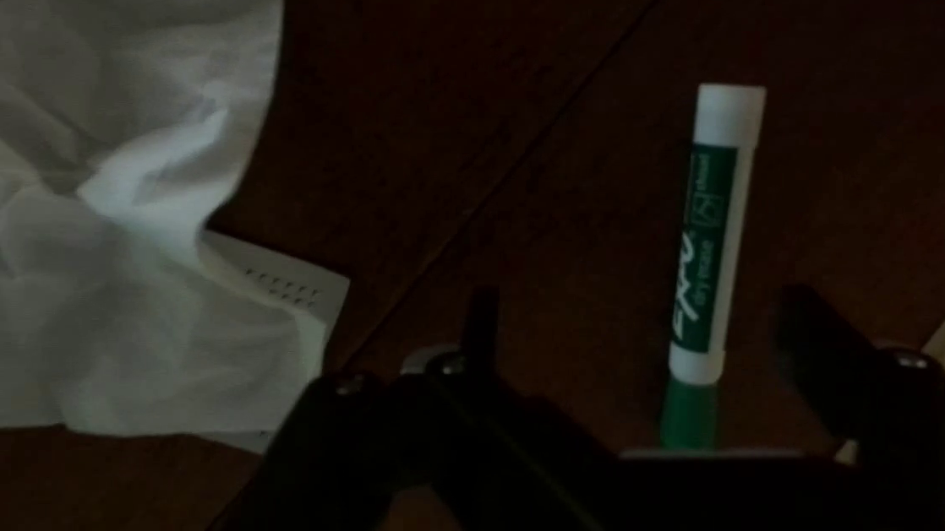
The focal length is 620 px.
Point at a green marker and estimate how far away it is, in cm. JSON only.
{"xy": [713, 251], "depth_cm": 18.5}
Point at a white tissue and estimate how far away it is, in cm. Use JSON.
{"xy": [135, 261], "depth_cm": 16.1}
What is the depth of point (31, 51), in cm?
15.2
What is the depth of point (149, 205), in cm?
14.1
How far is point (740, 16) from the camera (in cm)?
18.6
